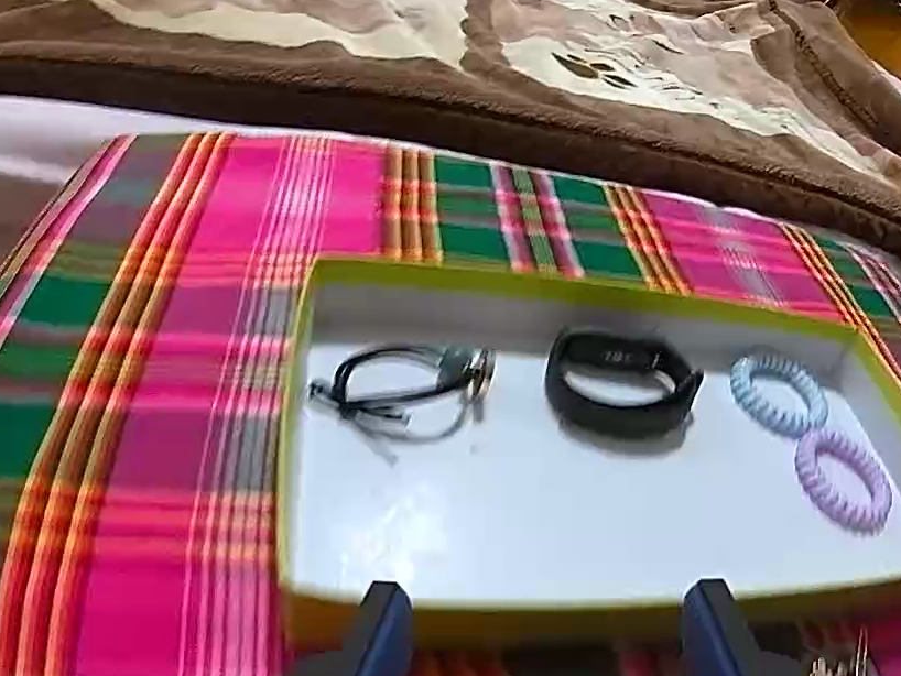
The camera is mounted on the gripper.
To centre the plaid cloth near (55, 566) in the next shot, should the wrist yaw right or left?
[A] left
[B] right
A
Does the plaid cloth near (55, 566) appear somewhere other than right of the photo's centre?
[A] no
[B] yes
B
